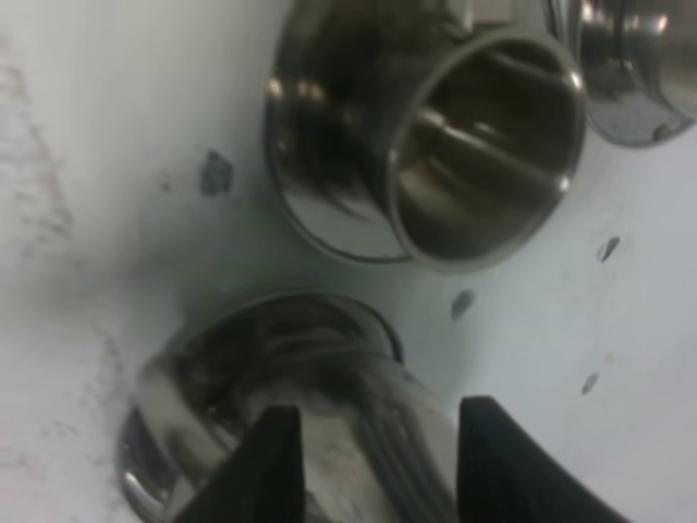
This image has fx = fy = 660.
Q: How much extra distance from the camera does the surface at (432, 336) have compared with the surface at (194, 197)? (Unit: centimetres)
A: roughly 7.4 cm
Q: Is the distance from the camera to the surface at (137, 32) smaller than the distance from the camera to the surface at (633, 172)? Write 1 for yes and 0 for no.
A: 1
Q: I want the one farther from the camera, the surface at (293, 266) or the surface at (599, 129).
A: the surface at (599, 129)
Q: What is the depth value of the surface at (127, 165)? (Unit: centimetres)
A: roughly 15.2 cm
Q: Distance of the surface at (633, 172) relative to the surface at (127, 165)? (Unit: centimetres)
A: roughly 18.5 cm
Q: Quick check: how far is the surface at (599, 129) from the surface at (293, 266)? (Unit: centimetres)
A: roughly 11.6 cm
